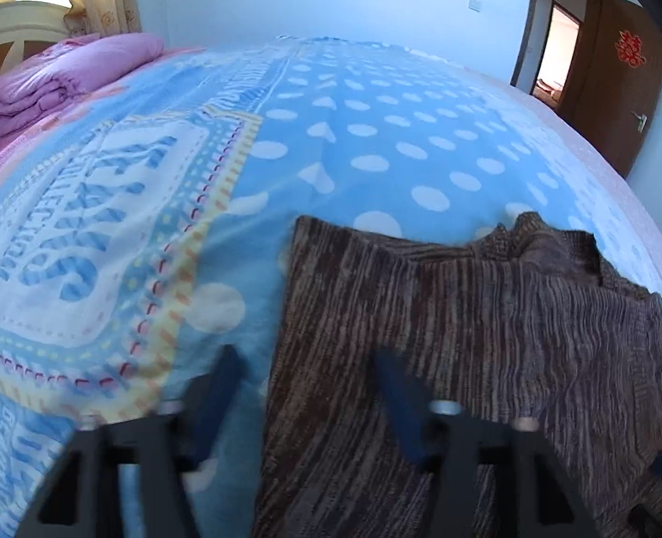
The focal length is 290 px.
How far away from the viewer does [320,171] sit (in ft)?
0.65

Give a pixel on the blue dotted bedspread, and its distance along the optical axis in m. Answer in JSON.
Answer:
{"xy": [362, 146], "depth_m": 0.231}

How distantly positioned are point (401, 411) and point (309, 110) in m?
0.29

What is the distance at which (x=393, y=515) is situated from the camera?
0.237ft

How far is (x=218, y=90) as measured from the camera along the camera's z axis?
32.0cm

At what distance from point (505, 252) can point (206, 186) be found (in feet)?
0.65

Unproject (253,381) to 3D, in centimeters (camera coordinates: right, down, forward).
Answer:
(-2.9, 4.3, 10.1)

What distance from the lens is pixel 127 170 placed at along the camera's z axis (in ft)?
0.61

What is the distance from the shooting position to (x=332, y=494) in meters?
0.08

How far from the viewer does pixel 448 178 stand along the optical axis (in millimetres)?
215

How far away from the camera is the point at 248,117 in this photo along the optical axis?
255 millimetres

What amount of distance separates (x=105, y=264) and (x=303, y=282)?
0.11 m

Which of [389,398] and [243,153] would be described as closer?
[389,398]

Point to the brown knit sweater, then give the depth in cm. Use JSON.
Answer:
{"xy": [456, 335], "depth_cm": 12.2}

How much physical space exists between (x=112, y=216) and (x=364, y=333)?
0.562 feet

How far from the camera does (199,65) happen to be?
45.1 centimetres

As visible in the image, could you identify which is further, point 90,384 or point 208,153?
point 208,153

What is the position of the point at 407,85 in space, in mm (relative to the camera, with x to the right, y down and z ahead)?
(137, -313, 411)

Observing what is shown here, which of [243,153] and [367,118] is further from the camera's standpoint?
[367,118]
